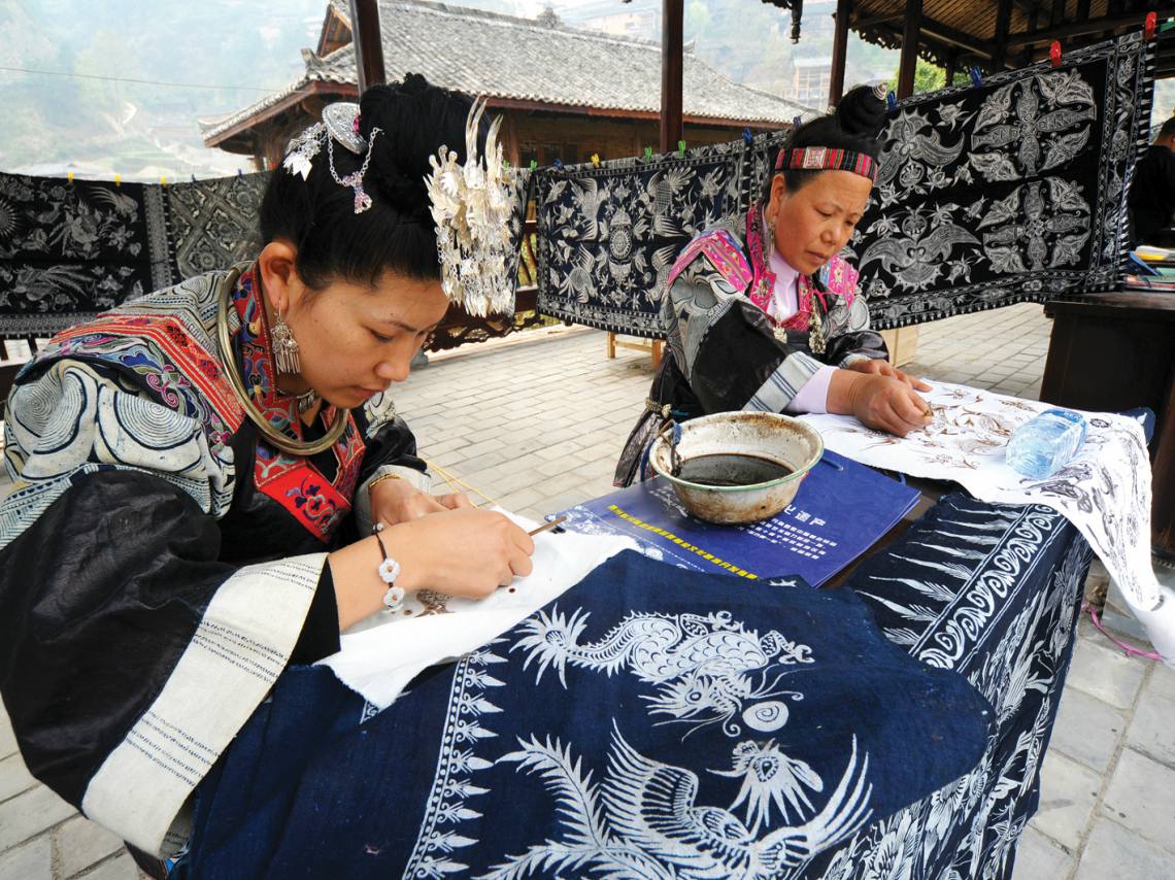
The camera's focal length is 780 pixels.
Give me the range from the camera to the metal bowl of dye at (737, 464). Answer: About 107.3 cm
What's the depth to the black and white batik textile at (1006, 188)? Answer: About 200.5 cm
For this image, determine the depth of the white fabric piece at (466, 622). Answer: About 75.8 cm
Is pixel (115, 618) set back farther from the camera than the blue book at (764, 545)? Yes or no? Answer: No
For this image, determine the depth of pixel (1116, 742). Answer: About 152.7 cm
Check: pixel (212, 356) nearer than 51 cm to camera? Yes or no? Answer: No
